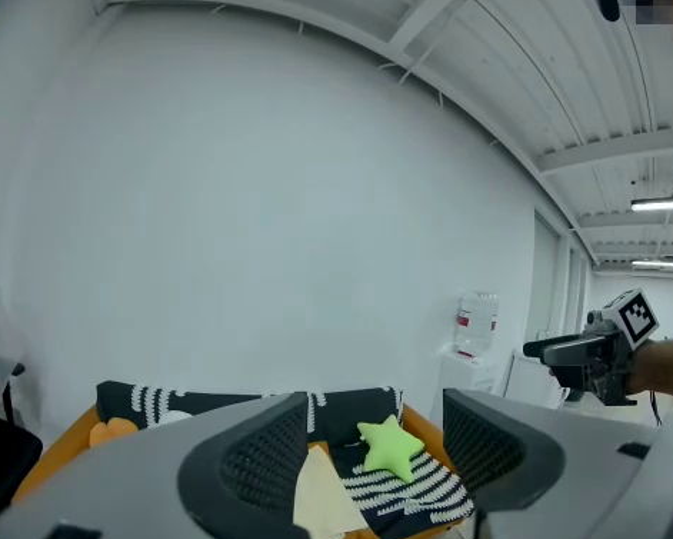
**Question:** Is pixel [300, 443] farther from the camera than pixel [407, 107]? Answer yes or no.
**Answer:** no

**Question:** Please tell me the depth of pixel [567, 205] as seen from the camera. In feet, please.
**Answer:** 6 feet

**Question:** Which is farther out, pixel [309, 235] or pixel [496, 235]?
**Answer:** pixel [496, 235]

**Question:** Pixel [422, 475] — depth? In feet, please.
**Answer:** 2 feet

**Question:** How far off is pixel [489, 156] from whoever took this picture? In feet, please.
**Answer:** 5 feet

